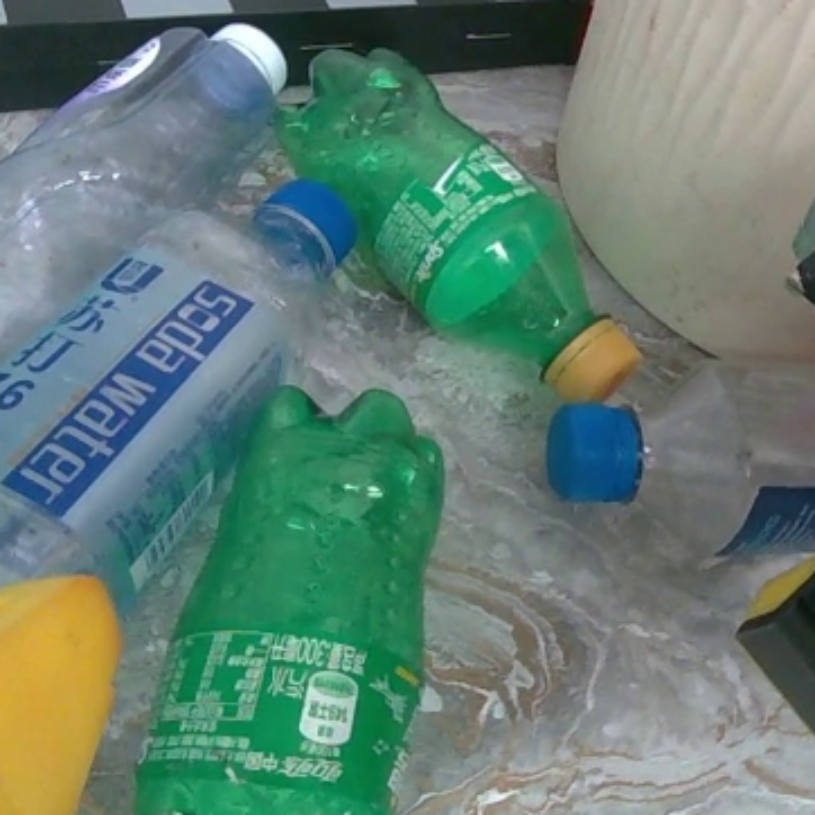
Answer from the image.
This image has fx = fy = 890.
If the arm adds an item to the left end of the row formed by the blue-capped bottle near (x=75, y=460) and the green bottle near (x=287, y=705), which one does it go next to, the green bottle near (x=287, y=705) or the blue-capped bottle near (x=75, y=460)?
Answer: the blue-capped bottle
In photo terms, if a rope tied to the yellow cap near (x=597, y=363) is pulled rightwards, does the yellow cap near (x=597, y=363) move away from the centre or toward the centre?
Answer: away from the centre
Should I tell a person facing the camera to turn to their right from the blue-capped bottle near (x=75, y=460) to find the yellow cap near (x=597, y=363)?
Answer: no
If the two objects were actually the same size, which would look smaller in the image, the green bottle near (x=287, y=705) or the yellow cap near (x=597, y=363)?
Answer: the yellow cap
